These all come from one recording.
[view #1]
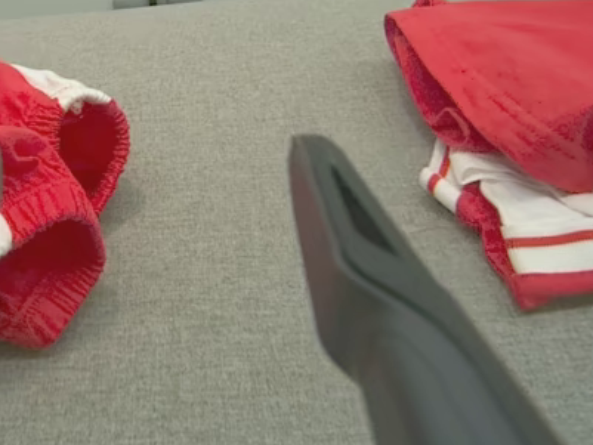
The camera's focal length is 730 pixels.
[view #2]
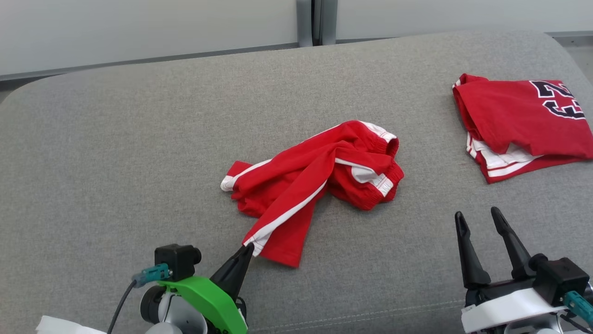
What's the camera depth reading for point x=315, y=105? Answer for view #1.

Roughly 372 mm.

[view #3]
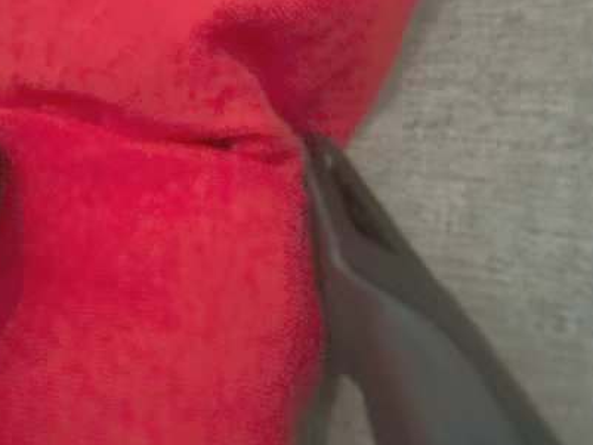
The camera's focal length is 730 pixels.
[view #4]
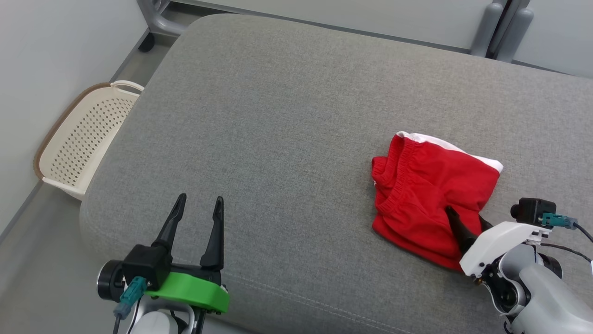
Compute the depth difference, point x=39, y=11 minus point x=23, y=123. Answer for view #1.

Roughly 586 mm.

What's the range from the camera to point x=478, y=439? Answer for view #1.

Roughly 74 mm.

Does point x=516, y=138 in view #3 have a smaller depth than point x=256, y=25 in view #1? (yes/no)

Yes.

